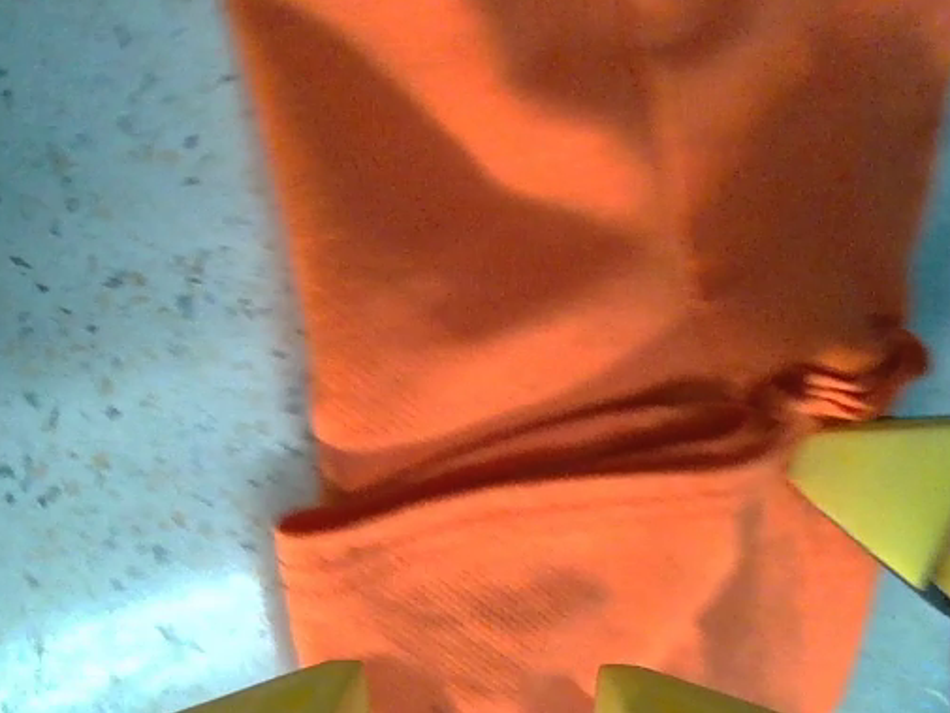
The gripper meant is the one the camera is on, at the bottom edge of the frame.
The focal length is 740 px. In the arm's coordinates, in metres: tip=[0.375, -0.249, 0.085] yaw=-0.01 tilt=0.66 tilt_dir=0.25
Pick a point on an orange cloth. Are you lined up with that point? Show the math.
Orange cloth: pixel (602, 219)
Spot straight below the gripper: (274, 519)
Offset right in the picture ≈ 0.074 m
Offset up in the picture ≈ 0.056 m
Picture right, in the arm's axes = (cos(yaw), sin(yaw)) = (cos(-0.01), sin(-0.01)) = (1.000, -0.010)
Picture up, in the arm's axes = (-sin(yaw), cos(yaw)) = (0.010, 1.000)
Move = offset right × picture right + offset up × picture up = 0.074 × (1.000, -0.010) + 0.056 × (0.010, 1.000) = (0.075, 0.055) m
Goal = tip + move = (0.375, -0.249) + (0.075, 0.055) = (0.450, -0.194) m
Length of the move = √(0.075² + 0.055²) = 0.093 m
Lined up (within 0.02 m)? 0.093 ≥ 0.02, so no
